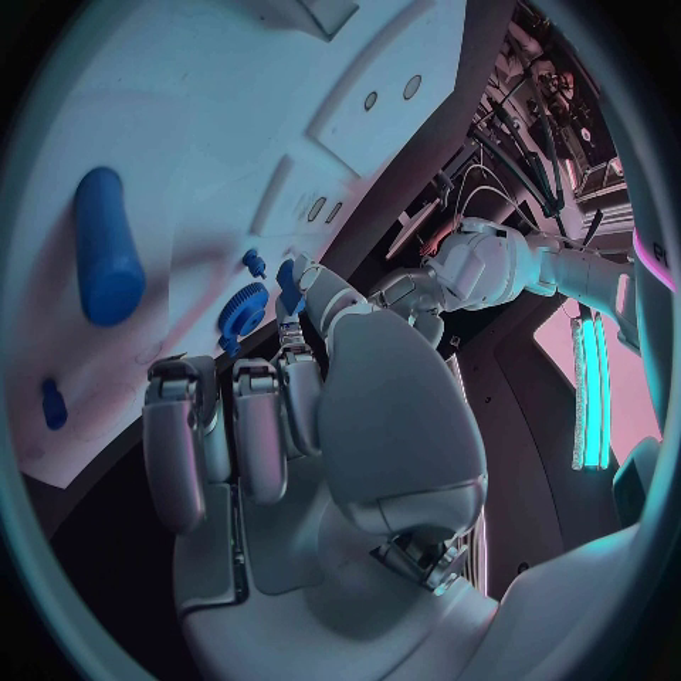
Question: Find which of the point at (166, 314) and the point at (397, 161) lies farther from the camera.
Answer: point at (397, 161)

Question: How far off is the point at (267, 233) from whoever took this picture? (Unit: meters) Leave out the unit.
Answer: 0.131

Question: is the camera less than 0.07 m away from the point at (253, 244)
Answer: no

Question: Give me the depth of the point at (275, 231). (Unit: meters) Leave out the unit.
Answer: 0.139

Question: How far off is the point at (195, 273) from whoever took this picture? (Unit: meters) Leave out the unit.
Answer: 0.105

